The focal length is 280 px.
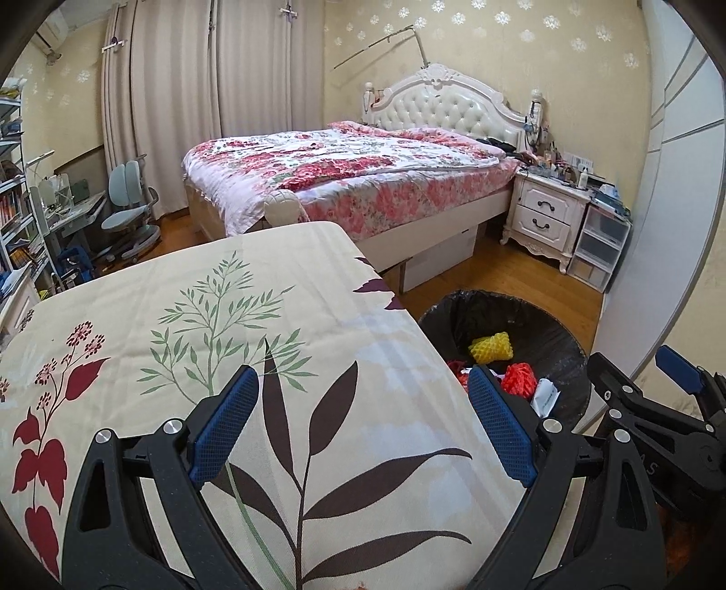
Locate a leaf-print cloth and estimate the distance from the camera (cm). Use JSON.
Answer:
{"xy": [227, 327], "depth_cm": 26.7}

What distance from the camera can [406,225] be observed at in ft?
3.41

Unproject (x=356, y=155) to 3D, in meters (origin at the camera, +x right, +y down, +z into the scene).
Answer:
(-0.030, -0.546, 1.018)

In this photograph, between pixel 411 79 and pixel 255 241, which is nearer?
pixel 255 241

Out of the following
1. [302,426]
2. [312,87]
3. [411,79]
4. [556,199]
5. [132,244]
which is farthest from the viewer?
[312,87]

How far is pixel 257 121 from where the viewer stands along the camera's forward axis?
2.42 metres

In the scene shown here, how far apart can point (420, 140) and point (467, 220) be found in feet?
2.80

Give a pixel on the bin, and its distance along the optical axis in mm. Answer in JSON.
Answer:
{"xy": [562, 344], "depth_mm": 350}

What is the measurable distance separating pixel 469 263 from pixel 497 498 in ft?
5.20

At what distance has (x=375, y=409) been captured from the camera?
0.20 meters

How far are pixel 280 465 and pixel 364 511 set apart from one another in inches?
2.56

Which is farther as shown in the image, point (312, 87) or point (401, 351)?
point (312, 87)

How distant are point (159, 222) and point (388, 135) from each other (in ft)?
7.75

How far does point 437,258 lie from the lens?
140.3cm

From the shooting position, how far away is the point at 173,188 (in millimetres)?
2188

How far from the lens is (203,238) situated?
197.9cm

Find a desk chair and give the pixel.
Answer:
(127, 213)

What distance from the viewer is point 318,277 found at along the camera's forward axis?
0.34 meters

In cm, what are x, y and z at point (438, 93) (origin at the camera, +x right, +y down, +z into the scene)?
(65.6, -176.5, 196.1)

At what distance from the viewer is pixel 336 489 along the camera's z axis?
0.493 ft
